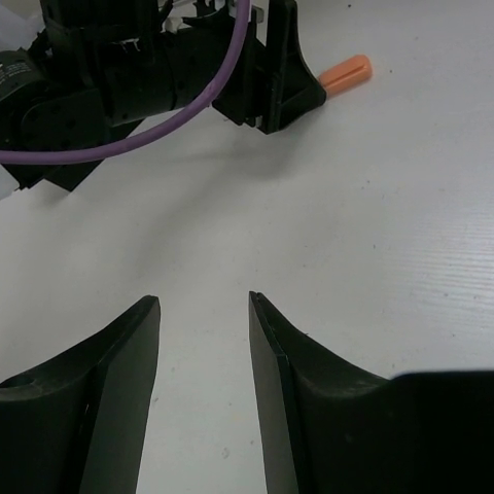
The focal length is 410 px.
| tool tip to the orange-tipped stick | 12.5 in |
